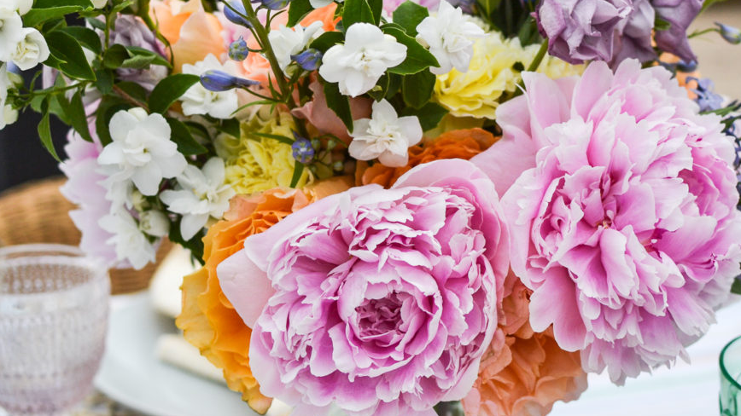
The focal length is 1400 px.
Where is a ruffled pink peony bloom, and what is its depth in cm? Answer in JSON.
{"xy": [620, 213], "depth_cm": 69.9}
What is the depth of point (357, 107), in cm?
73.6
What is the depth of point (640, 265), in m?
0.682
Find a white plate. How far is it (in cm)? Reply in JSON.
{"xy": [170, 382], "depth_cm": 106.8}
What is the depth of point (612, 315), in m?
0.692
